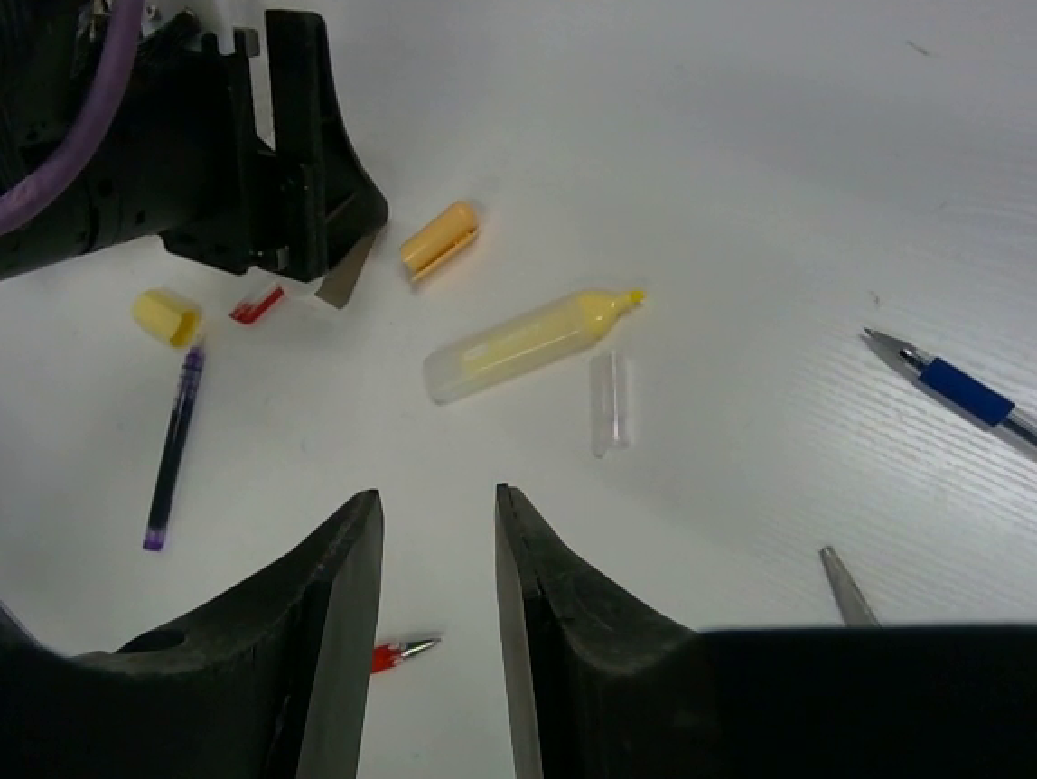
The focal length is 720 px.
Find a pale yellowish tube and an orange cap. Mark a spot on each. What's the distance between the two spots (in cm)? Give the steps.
Pale yellowish tube: at (573, 324), depth ≈ 30.8 cm
Orange cap: at (452, 230), depth ≈ 33.5 cm
Offset across the image ≈ 7.1 cm
Depth offset = 33.5 - 30.8 = 2.7 cm
Straight-line distance = sqrt(offset across the image^2 + depth offset^2) = sqrt(7.1^2 + 2.7^2) = 7.6 cm
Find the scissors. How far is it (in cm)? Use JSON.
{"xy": [850, 600], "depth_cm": 25.3}
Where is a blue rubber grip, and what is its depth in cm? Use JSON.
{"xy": [942, 378], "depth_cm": 25.2}
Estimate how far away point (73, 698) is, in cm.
4.0
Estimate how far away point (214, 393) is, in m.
0.395
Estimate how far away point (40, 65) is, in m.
0.169
